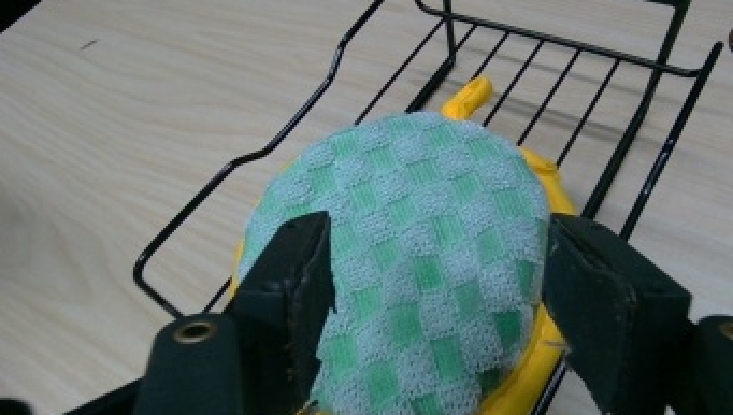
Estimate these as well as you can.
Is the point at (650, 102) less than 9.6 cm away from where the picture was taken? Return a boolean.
False

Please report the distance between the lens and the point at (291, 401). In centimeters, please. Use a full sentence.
In this image, the depth of the point at (291, 401) is roughly 7.2 cm.

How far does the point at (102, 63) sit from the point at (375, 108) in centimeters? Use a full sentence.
Going straight from the point at (375, 108) to the point at (102, 63) covers 23.0 cm.

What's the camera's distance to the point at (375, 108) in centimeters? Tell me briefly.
The point at (375, 108) is at a depth of 26.7 cm.

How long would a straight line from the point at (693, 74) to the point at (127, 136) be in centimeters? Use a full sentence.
A string stretched from the point at (693, 74) to the point at (127, 136) would measure 31.3 cm.

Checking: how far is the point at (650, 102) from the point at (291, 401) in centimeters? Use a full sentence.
The actual distance between the point at (650, 102) and the point at (291, 401) is close to 21.2 cm.

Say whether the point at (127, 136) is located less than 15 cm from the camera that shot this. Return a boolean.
False

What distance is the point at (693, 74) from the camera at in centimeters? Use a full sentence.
From the lens, the point at (693, 74) is about 18.3 cm away.

